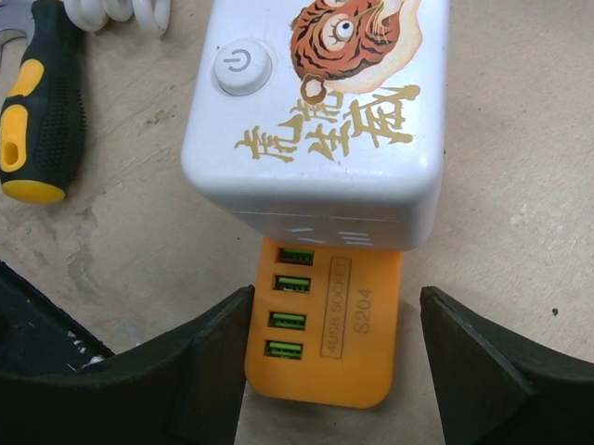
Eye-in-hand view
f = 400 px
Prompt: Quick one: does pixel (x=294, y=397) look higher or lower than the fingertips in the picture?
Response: Lower

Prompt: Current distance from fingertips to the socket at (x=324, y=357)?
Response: Approximately 26 millimeters

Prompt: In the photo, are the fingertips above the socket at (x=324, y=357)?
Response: Yes

